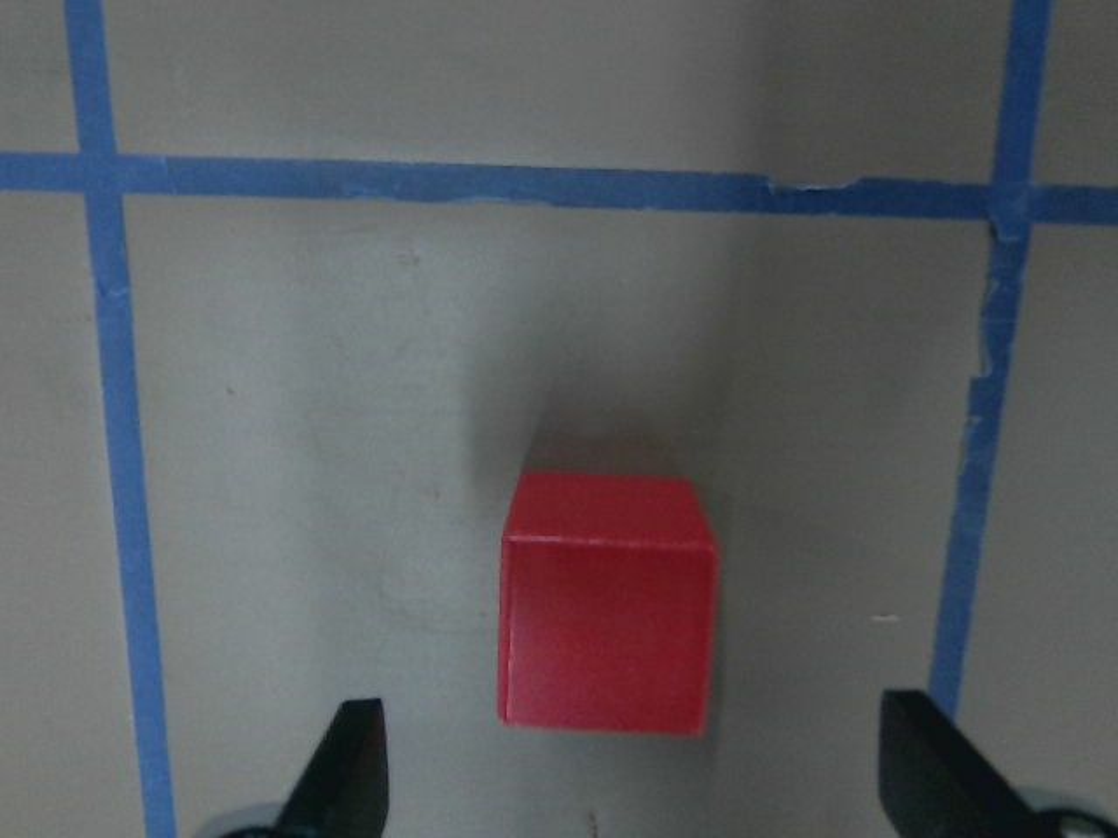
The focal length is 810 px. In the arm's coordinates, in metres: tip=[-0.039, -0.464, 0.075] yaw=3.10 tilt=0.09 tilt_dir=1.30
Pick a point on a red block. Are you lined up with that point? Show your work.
Red block: at (607, 554)
Spot straight below the gripper: (621, 655)
Offset right in the picture: about -0.003 m
Offset up in the picture: about 0.024 m
Picture right, in the arm's axes = (cos(yaw), sin(yaw)) = (cos(3.10), sin(3.10)) = (-0.999, 0.042)
Picture up, in the arm's axes = (-sin(yaw), cos(yaw)) = (-0.042, -0.999)
Move = offset right * picture right + offset up * picture up = -0.003 * (-0.999, 0.042) + 0.024 * (-0.042, -0.999) = (0.002, -0.024) m
New position = tip + move = (-0.039, -0.464) + (0.002, -0.024) = (-0.037, -0.488) m
Distance to move = sqrt(0.002^2 + (-0.024)^2) = 0.024 m
Lined up (within 0.02 m)? 0.024 >= 0.02, so no
